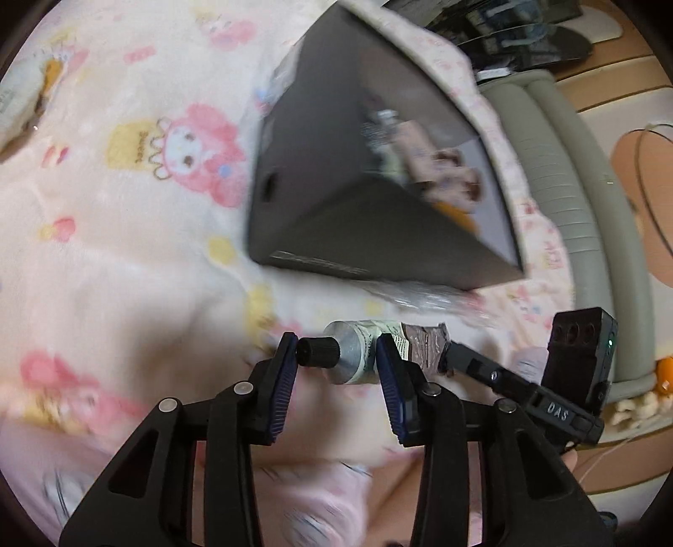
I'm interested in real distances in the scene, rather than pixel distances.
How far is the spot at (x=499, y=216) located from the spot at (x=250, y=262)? approximately 30.9 centimeters
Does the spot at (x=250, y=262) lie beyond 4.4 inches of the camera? yes
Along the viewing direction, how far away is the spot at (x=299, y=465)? approximately 13.3 centimeters
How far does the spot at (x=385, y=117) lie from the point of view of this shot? approximately 23.0 centimeters
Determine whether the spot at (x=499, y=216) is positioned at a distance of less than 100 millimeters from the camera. no
